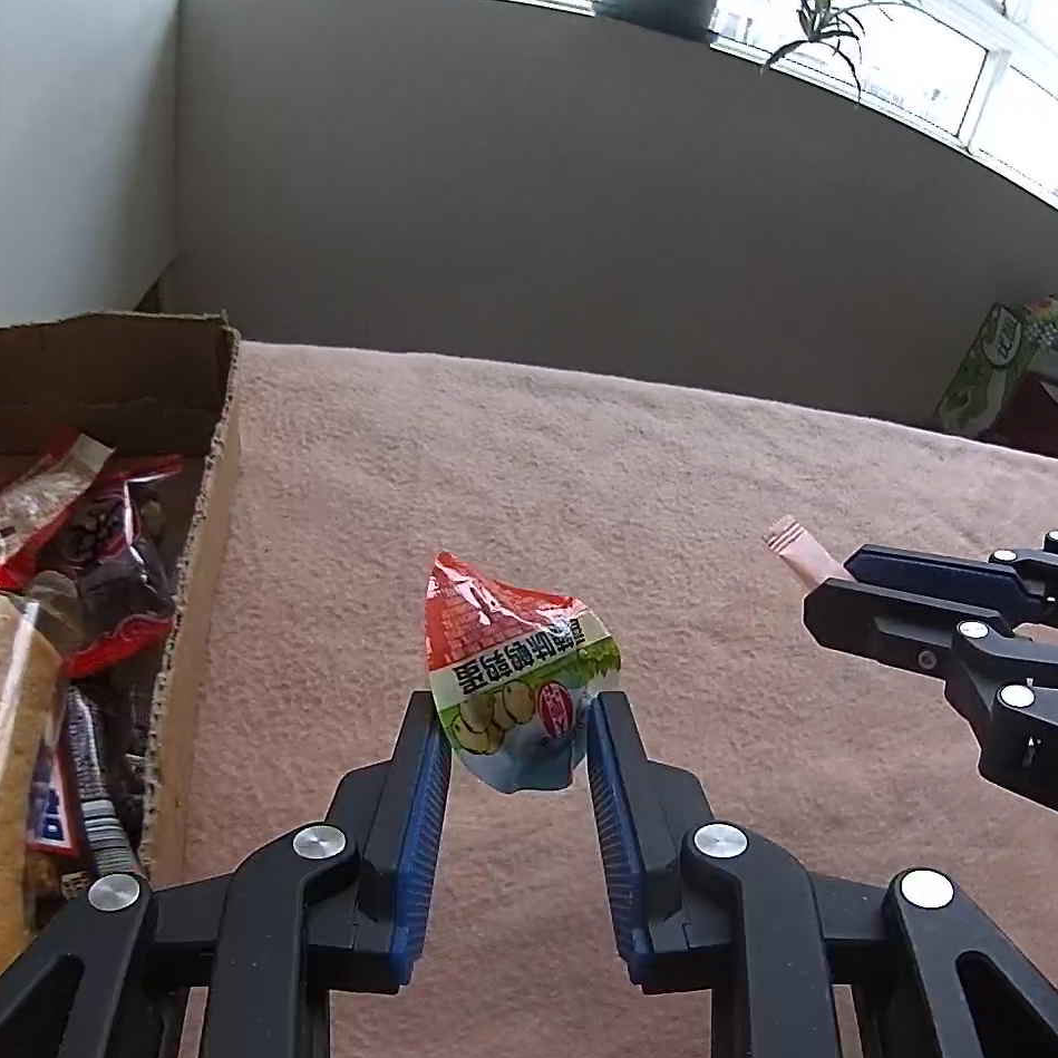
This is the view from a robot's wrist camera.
Question: Which has the lower depth value, the cardboard box near column 151, row 385 or the round snack packet near column 516, row 661?
Answer: The round snack packet is closer.

Question: Estimate the round snack packet near column 516, row 661's real width, not how big it looks in the image. Report lengths in mm.
Answer: It measures about 28 mm.

Question: What's the straight distance from the cardboard box near column 151, row 385 over to the round snack packet near column 516, row 661, in mm?
Answer: 210 mm

